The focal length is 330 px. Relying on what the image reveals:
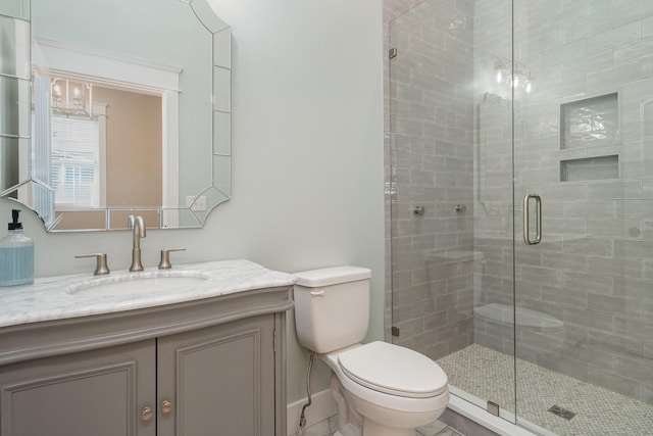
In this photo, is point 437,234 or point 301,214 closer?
point 301,214

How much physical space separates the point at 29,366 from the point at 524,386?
7.50 feet

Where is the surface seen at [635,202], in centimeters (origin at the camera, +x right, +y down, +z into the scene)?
(173, -9, 185)

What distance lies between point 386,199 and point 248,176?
0.95m

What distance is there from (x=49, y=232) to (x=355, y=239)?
4.70 ft

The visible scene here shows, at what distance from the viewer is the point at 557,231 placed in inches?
84.5

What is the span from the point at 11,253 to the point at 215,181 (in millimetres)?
723

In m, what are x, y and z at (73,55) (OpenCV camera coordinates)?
(-0.93, -0.60, 1.21)

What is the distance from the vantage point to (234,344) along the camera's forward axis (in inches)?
40.7

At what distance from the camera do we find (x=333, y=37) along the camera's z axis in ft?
6.20

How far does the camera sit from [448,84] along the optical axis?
228cm

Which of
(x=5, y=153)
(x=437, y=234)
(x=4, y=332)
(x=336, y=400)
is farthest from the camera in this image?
(x=437, y=234)

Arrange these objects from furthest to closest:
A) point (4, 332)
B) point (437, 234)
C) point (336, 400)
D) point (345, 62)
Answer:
point (437, 234), point (345, 62), point (336, 400), point (4, 332)

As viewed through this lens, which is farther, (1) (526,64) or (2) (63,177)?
(1) (526,64)

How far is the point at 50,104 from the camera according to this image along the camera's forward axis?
1179 mm

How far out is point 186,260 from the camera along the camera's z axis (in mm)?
1429

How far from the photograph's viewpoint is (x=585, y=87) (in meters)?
2.04

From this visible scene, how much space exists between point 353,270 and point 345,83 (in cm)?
109

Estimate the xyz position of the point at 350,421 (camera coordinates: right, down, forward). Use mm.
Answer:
(119, 1010, 1643)

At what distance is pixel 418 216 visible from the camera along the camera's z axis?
7.30ft

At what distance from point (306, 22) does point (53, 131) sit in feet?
4.22

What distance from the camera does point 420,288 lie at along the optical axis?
7.37 ft
